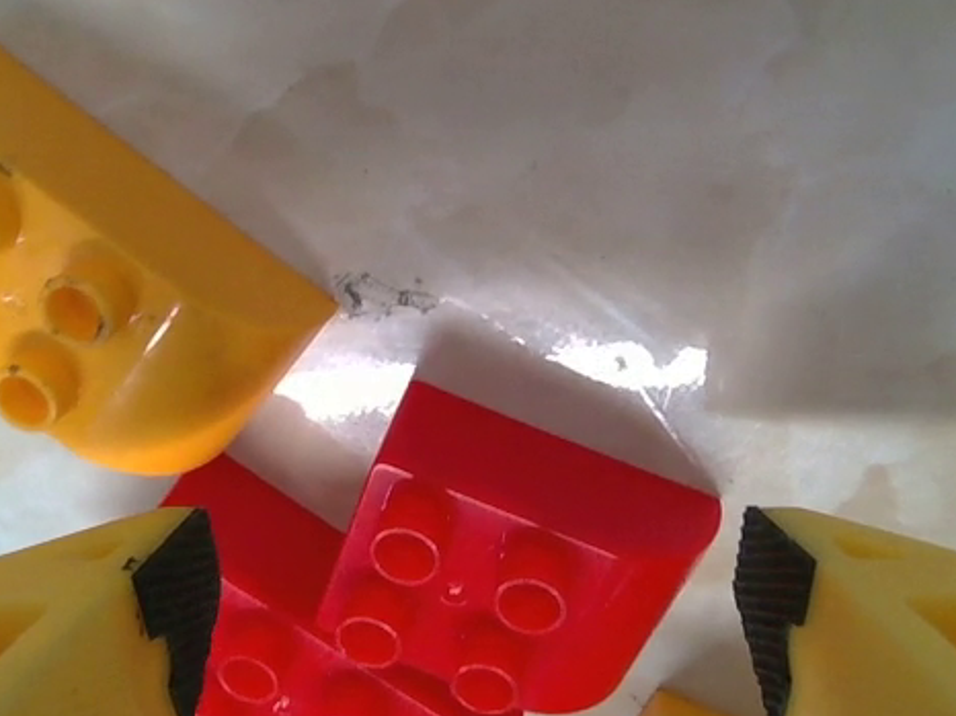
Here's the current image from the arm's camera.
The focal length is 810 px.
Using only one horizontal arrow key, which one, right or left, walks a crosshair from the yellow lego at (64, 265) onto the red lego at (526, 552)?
right
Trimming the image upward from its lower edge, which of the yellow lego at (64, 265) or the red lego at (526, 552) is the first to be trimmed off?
the red lego
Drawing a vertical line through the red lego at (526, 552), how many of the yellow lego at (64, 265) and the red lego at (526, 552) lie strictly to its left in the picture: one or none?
one
